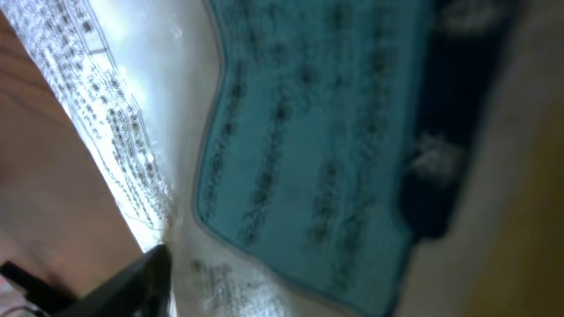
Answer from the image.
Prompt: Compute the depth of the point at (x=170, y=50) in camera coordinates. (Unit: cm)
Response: Approximately 9.4 centimetres.

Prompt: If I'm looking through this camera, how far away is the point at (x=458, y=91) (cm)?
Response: Approximately 6.6 centimetres.

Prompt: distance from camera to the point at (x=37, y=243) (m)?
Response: Approximately 0.337 metres.

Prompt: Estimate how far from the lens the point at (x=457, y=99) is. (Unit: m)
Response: Approximately 0.067 metres.

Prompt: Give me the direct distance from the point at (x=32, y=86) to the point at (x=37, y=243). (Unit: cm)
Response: Approximately 28.7 centimetres.

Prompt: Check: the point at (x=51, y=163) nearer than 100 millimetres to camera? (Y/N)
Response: N.

